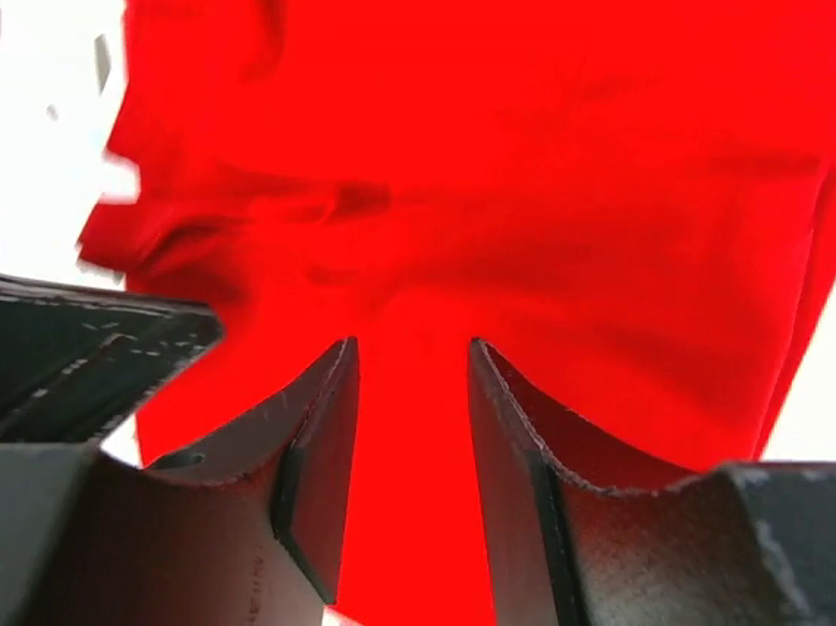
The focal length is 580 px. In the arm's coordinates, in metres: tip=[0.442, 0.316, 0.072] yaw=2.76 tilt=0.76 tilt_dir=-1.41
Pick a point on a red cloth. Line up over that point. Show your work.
Red cloth: pixel (578, 145)
Going straight down, the gripper lands at: (481, 302)
Gap right in the image ≈ 0.030 m
Gap up in the image ≈ 0.052 m
Image right, in the arm's axes = (cos(yaw), sin(yaw)) = (cos(2.76), sin(2.76)) = (-0.928, 0.372)
Image up, in the arm's axes = (-sin(yaw), cos(yaw)) = (-0.372, -0.928)
Move = gap right × image right + gap up × image up = 0.030 × (-0.928, 0.372) + 0.052 × (-0.372, -0.928) = (-0.047, -0.037) m
Goal = tip + move = (0.442, 0.316) + (-0.047, -0.037) = (0.395, 0.279) m
Length of the move = √((-0.047)² + (-0.037)²) = 0.060 m
Lined up already (within 0.02 m)? 0.060 ≥ 0.02, so no
